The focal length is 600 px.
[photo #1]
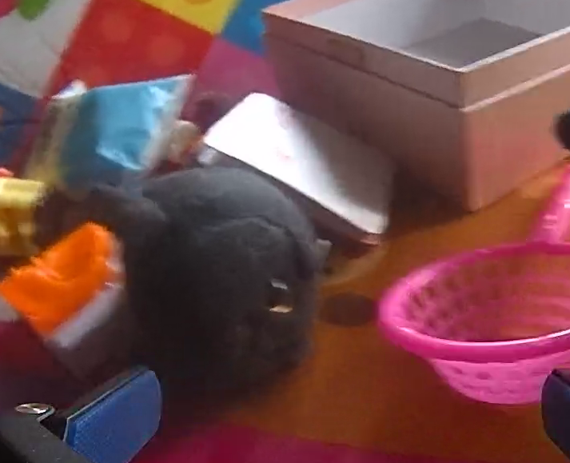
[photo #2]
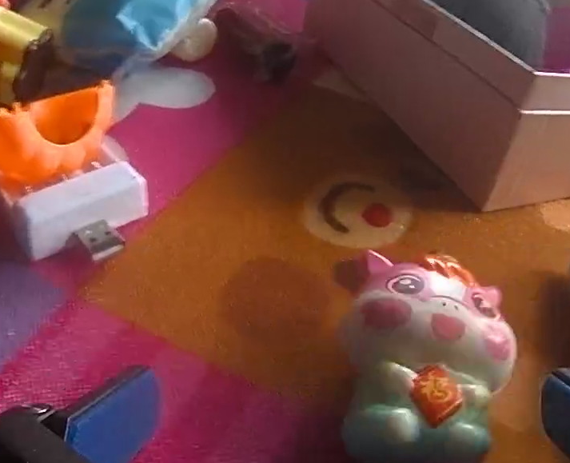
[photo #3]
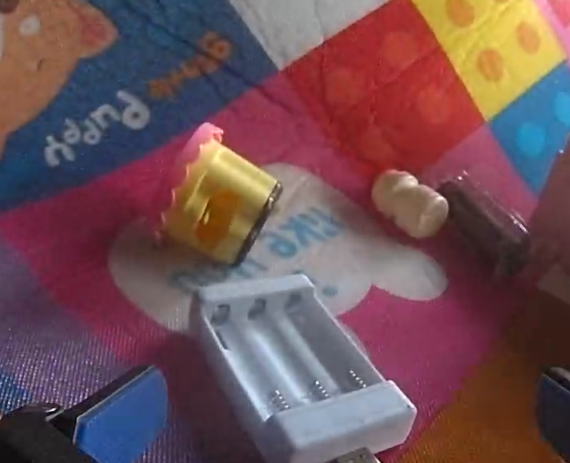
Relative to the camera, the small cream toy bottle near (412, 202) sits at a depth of 0.306 m.
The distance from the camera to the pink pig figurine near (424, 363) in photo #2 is 0.145 m.
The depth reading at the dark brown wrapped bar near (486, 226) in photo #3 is 0.301 m.
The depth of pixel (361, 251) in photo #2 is 0.224 m.
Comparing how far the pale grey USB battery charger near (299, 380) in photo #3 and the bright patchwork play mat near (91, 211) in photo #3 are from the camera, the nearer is the pale grey USB battery charger.
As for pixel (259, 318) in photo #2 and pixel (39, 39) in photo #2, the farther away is pixel (39, 39) in photo #2.
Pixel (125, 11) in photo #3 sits 0.329 m from the camera.
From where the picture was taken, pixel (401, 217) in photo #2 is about 0.243 m away.
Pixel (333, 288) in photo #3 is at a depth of 0.261 m.
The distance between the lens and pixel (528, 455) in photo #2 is 0.159 m.
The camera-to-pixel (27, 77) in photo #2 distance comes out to 0.260 m.
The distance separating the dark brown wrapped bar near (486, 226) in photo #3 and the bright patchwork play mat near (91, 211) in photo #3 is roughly 0.200 m.
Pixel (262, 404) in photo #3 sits 0.180 m from the camera.
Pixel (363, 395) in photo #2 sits 0.144 m from the camera.
